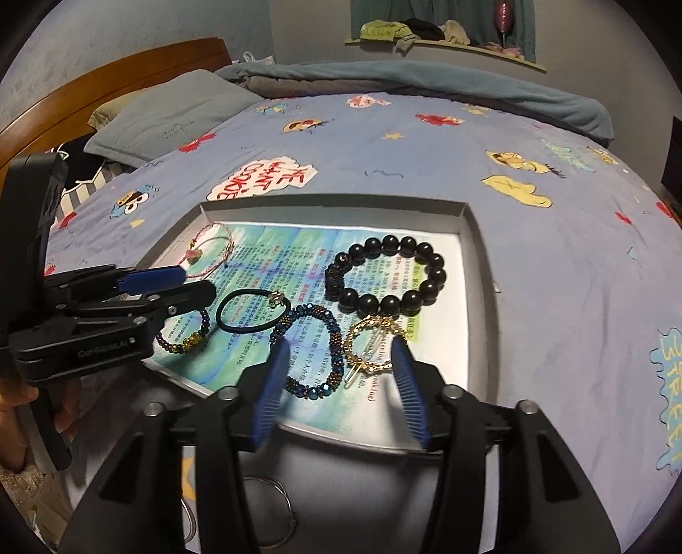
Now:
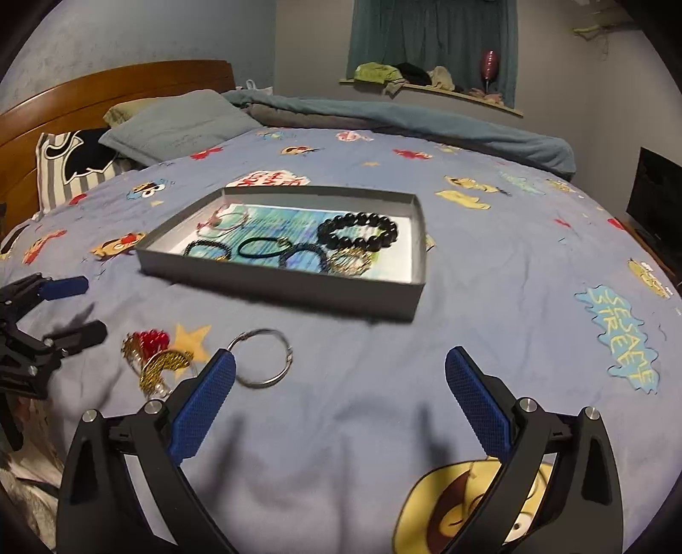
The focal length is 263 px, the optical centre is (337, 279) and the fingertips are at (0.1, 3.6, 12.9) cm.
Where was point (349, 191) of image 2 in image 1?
[368, 200]
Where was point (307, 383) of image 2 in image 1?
out of view
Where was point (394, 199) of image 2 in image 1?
[436, 210]
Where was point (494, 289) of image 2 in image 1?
[572, 369]
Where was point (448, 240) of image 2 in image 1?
[516, 273]
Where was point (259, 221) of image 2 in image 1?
[247, 253]
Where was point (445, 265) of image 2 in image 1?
[516, 331]
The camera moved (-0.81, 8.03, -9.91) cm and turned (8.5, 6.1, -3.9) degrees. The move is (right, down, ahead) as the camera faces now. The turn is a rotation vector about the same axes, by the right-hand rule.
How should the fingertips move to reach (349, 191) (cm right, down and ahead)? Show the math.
Match in image 1: (368, 200)
Lens distortion: small
Corrected for the turn = (368, 200) rotated by (-8.5, -6.1, 3.9) degrees = (343, 243)
Disparity in y = 243 - 191 = 52 px
Pixels from centre = 243 - 279 = -36 px
Depth = (focal length · move down - pixels from centre · move ahead) / disparity = (263 · 8.03 - (-36) · (-9.91)) / 52 = (2111.89 - 356.76) / 52 = 1755.13 / 52 = 33.8 cm
Right of the camera ≈ 1.6 cm
Down from the camera ≈ -11.7 cm
Offset = (right, down, depth) - fingertips = (1.6, -11.7, 33.8) - (0.1, 3.6, 12.9) = (1.5, -15.3, 20.9) cm
Would the fingertips close on that exact spot? no
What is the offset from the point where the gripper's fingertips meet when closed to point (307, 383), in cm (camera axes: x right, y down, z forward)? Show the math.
Match in image 1: out of view, so can't triangulate
Depth by eye ≈ 15.1 cm
Right of the camera ≈ -1.8 cm
Down from the camera ≈ 6.3 cm
Offset = (right, down, depth) - fingertips = (-1.8, 6.3, 15.1) - (0.1, 3.6, 12.9) = (-1.9, 2.7, 2.2) cm
Would the fingertips close on that exact spot? no
